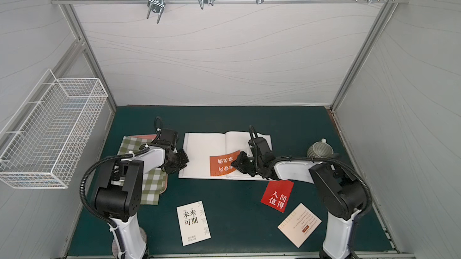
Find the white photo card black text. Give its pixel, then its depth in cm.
(194, 228), 84.4 cm
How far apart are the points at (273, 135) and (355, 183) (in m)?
0.599
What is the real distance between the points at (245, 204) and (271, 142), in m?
0.328
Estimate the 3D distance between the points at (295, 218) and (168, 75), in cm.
82.9
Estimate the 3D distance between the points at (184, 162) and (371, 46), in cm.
90.9
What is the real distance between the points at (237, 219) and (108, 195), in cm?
50.8
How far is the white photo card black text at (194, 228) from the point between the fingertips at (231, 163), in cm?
29.5
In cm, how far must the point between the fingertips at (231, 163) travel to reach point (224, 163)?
3.6
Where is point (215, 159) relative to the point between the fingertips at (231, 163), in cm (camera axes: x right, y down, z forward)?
-7.0, -1.3, 3.3
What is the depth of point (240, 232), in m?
0.837
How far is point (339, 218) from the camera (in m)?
0.525
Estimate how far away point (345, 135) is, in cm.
118.0
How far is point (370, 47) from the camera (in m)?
0.966
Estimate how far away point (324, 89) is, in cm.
117.9
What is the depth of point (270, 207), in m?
0.899
